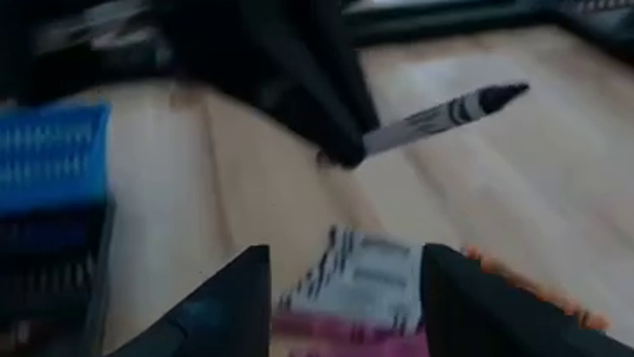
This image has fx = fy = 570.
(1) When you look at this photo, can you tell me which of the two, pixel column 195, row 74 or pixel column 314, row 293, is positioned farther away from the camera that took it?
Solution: Pixel column 314, row 293
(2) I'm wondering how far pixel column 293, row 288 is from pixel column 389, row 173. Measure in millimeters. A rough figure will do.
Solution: About 129 millimeters
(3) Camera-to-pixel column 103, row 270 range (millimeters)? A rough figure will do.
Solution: About 258 millimeters
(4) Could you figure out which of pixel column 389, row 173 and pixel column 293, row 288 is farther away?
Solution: Pixel column 389, row 173
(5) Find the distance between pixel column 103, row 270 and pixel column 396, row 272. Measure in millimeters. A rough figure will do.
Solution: About 153 millimeters
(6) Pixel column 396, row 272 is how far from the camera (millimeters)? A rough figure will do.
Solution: About 314 millimeters
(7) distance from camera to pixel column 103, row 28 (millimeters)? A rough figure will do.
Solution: About 178 millimeters
